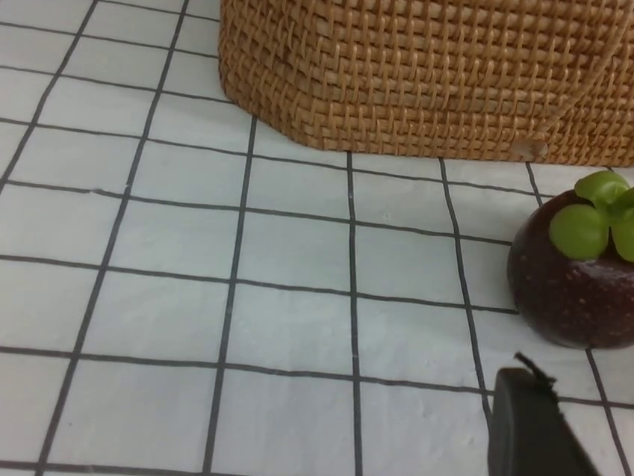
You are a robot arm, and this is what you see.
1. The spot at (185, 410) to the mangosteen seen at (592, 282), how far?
15.3 centimetres
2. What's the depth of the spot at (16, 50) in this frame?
34.9 centimetres
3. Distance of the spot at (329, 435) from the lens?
23.0 centimetres
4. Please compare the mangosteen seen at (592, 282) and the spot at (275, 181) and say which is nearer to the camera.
The mangosteen seen at (592, 282)
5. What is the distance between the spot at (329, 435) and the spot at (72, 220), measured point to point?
13.6 centimetres
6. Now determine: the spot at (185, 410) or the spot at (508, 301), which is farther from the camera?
The spot at (508, 301)
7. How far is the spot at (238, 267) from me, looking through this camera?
27.5 centimetres
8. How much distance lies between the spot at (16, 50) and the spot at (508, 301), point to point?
27.1 centimetres
